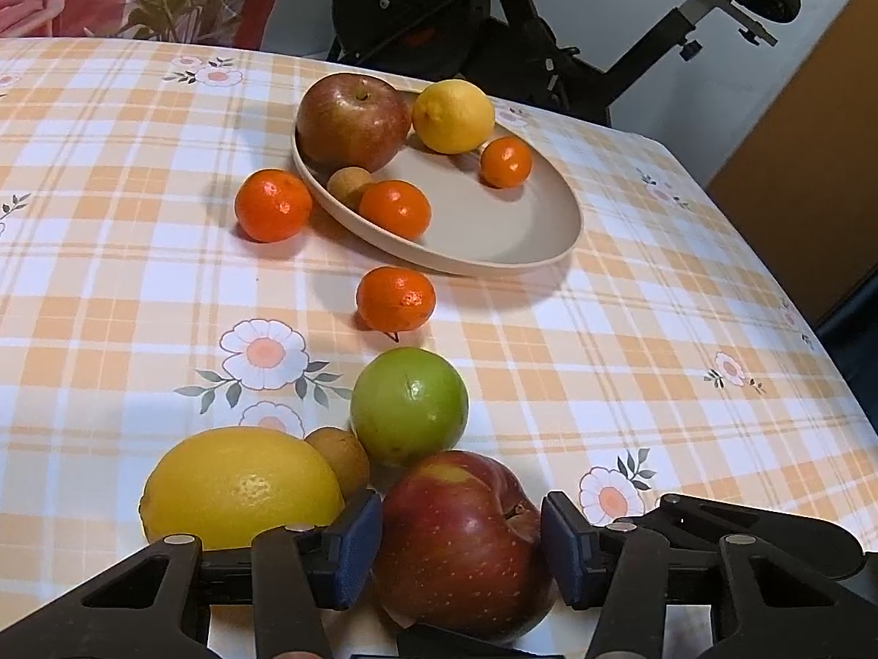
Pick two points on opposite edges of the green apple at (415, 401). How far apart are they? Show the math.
True size ≈ 4.6 cm
Opposite edges: (351, 428), (463, 381)
Size in the image = √((463 − 351)² + (428 − 381)²) = 121 px
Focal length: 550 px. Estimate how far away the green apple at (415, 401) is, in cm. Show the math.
Distance from the camera = focal length × true size ÷ size in the image = 550 × 4.6 ÷ 121 = 20.9 cm
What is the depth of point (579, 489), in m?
0.252
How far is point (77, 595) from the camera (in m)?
0.066
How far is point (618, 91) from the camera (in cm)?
107.5
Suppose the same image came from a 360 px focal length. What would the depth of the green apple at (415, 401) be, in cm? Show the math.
Distance from the camera = focal length × true size ÷ size in the image = 360 × 4.6 ÷ 121 = 13.7 cm
